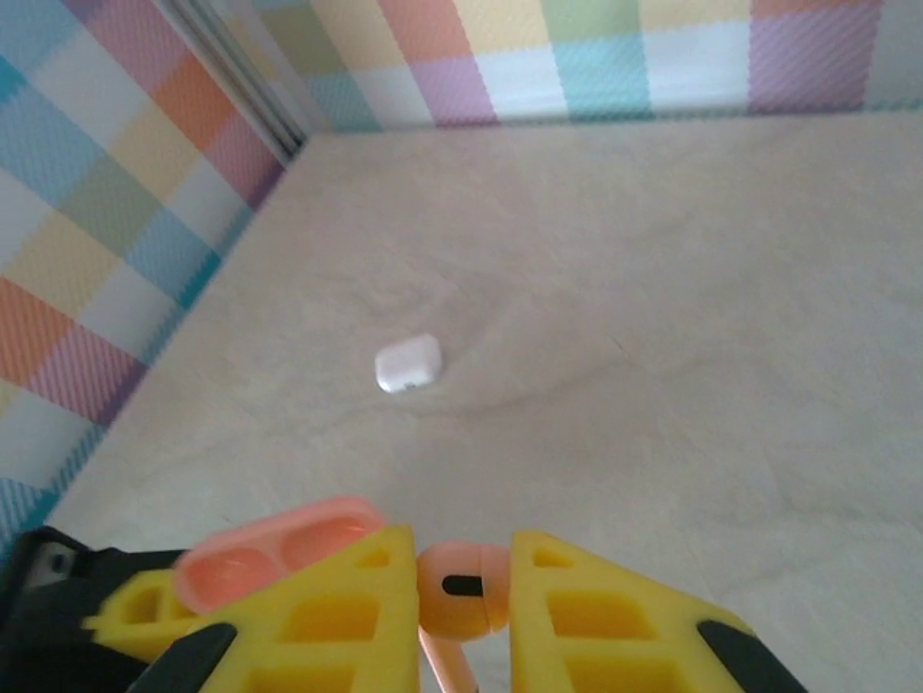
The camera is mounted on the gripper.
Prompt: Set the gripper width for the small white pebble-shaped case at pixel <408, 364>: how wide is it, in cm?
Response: My estimate is 5.8 cm.

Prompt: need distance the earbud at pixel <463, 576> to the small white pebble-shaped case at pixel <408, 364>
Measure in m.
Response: Roughly 0.395 m.

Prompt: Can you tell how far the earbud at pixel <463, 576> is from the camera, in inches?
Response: 3.5 in.

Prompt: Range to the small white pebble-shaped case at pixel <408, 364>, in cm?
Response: About 48.1 cm from the camera.

